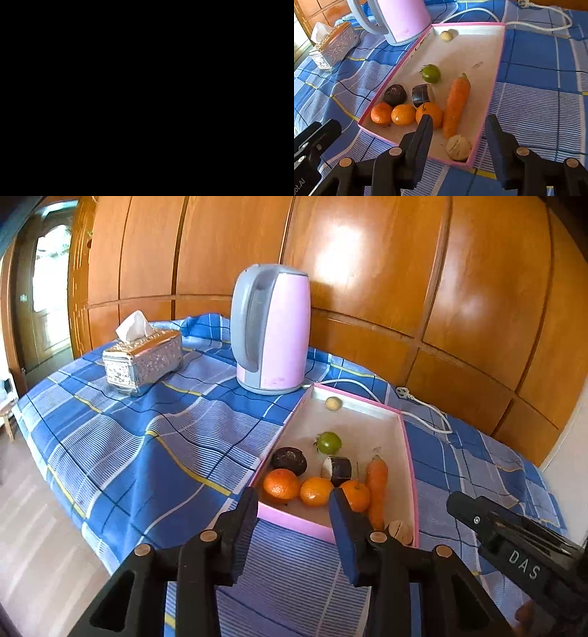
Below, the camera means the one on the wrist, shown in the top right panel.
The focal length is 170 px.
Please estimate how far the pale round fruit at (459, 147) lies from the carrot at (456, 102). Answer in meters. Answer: 0.068
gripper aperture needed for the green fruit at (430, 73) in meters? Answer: 0.033
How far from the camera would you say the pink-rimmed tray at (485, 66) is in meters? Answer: 0.308
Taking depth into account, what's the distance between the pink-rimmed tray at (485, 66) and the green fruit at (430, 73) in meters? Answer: 0.099
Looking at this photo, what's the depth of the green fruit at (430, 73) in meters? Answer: 0.293
